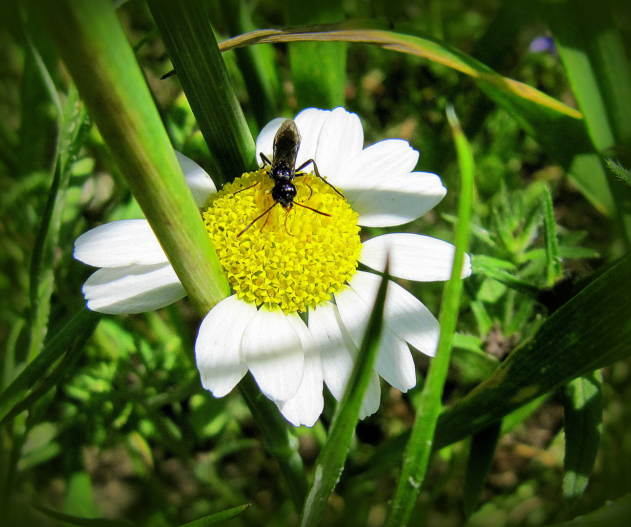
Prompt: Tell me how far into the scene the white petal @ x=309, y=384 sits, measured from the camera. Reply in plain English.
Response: Maybe 4.6 cm.

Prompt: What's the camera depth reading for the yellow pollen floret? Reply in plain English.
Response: Maybe 4.8 cm.

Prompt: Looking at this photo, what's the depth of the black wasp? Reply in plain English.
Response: Estimated at 5.5 cm.

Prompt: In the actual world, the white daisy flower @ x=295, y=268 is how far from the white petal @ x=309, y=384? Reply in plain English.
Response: It comes to 0.8 cm.

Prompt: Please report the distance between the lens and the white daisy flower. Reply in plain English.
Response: Looks like 4.7 cm.

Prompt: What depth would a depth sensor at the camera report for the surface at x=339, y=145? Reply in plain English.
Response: Approximately 5.5 cm.

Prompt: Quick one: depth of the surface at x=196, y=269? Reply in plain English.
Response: Roughly 4.0 cm.

